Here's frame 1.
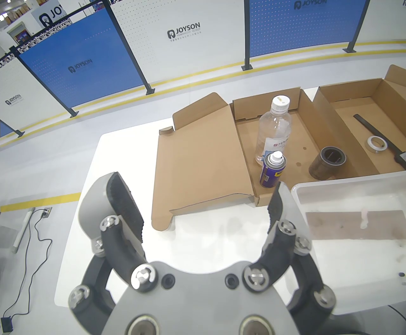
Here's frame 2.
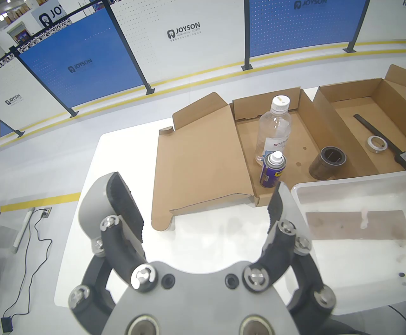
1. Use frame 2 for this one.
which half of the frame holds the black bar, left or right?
right
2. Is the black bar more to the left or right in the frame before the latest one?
left
